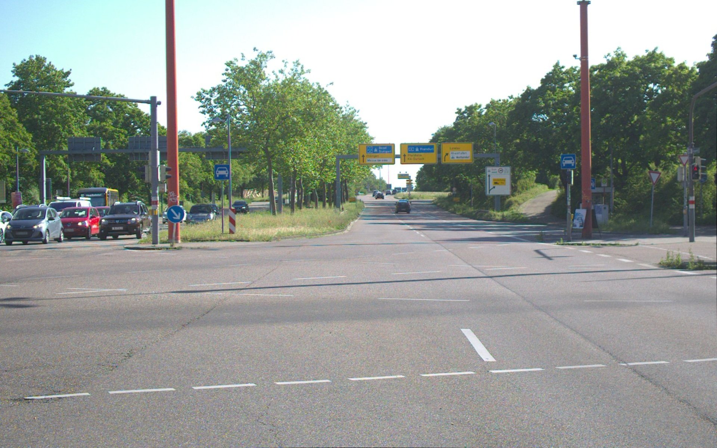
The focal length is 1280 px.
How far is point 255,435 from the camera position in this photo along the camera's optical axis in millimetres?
8776

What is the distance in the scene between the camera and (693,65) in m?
71.7

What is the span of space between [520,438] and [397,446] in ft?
2.87

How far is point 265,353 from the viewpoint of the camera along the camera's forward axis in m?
13.1

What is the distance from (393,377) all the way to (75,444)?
394 cm

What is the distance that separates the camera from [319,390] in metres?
10.7

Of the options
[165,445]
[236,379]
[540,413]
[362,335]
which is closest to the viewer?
[165,445]

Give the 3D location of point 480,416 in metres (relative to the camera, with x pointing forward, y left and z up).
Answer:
(9.43, -0.91, -1.45)

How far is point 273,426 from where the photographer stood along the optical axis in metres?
9.02

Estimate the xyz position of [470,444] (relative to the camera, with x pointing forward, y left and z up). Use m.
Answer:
(8.36, -0.75, -1.46)

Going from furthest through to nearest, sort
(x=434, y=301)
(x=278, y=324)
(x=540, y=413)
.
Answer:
(x=434, y=301)
(x=278, y=324)
(x=540, y=413)

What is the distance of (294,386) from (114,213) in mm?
46042

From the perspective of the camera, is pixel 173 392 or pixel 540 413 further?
pixel 173 392

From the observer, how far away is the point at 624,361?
12828 mm

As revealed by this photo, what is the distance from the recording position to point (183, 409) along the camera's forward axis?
9793 mm

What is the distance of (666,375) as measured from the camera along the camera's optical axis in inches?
459

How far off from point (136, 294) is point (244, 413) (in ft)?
39.1

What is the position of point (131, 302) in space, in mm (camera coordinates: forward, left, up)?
(19594, 3436, -1261)

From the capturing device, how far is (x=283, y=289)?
2230 centimetres

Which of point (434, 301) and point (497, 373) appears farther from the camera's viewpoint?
point (434, 301)

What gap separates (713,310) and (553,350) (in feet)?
20.1

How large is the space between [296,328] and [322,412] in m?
5.97

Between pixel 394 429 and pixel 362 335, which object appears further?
pixel 362 335
